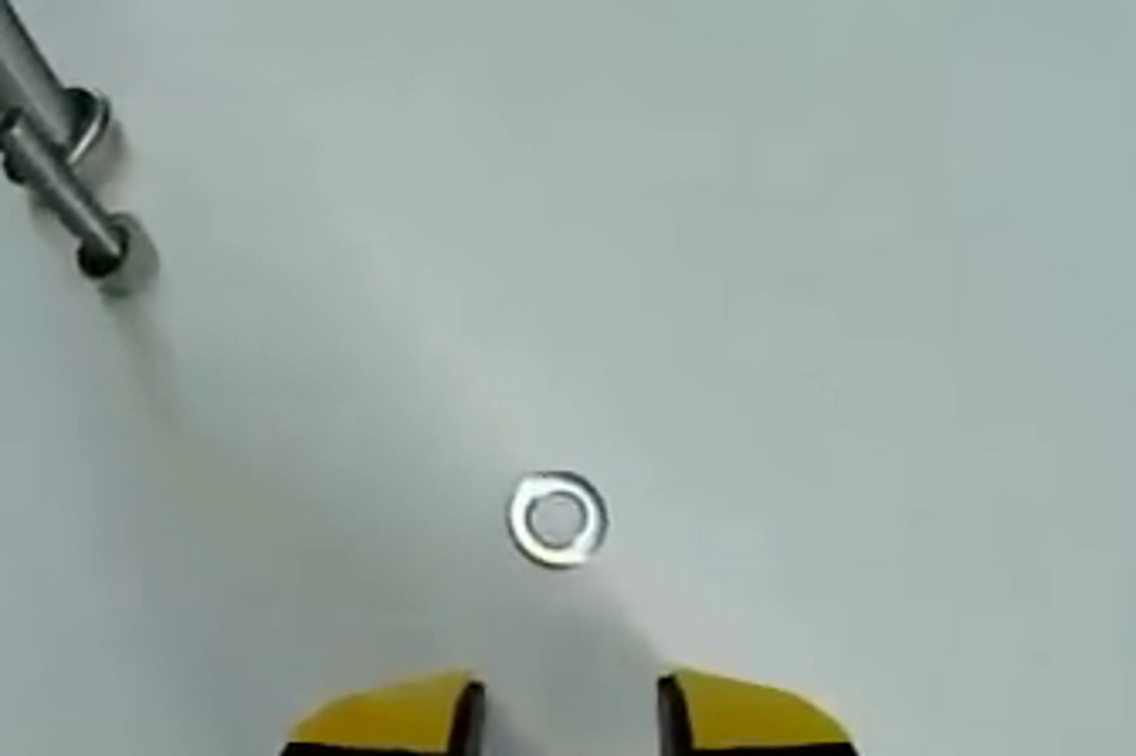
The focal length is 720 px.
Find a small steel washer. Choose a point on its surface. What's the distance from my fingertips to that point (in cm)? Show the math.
Where the fingertips would meet: pixel (596, 653), depth: about 12.8 cm
Small steel washer: pixel (551, 489), depth: about 14.4 cm
Ahead = object depth - fingertip depth = 14.4 - 12.8 = 1.6 cm
Right of the fingertips: about -0.8 cm
Down from the fingertips: about -2.9 cm
Straight-line distance = sqrt(ahead^2 + right^2 + down^2) = sqrt(1.6^2 + (-0.8)^2 + (-2.9)^2) = 3.4 cm
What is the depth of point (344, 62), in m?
0.193
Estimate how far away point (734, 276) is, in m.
0.163
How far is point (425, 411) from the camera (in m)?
0.151
